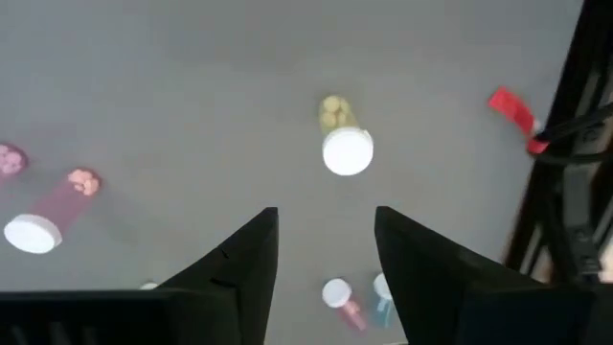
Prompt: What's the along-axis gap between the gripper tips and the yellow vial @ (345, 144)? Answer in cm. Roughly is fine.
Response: The yellow vial @ (345, 144): 6 cm.

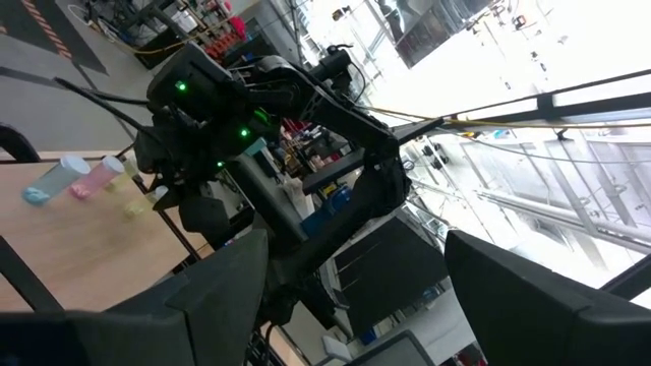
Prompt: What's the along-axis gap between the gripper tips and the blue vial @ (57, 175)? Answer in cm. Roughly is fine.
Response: The blue vial @ (57, 175): 22 cm.

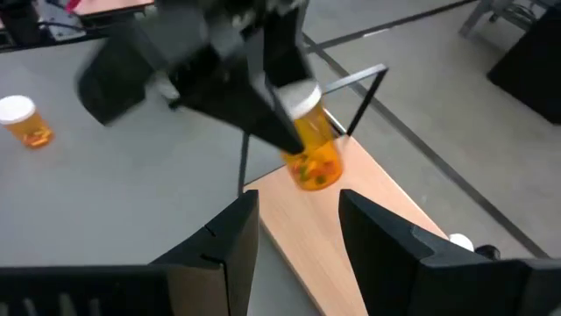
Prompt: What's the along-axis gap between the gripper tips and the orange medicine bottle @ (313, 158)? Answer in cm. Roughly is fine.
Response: The orange medicine bottle @ (313, 158): 8 cm.

